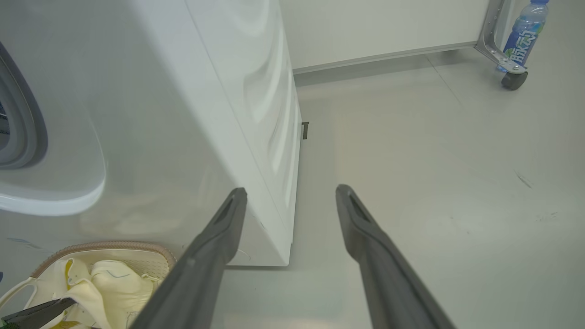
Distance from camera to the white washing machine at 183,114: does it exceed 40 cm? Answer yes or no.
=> no
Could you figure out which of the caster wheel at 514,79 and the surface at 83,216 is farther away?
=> the caster wheel at 514,79
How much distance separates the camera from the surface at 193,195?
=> roughly 23.1 cm
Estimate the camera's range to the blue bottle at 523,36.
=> roughly 59.2 cm
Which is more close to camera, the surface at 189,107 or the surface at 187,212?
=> the surface at 189,107
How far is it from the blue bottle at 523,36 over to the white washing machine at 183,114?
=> roughly 89.6 cm
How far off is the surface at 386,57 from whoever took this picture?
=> roughly 72.8 cm
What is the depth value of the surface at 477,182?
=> roughly 45.3 cm
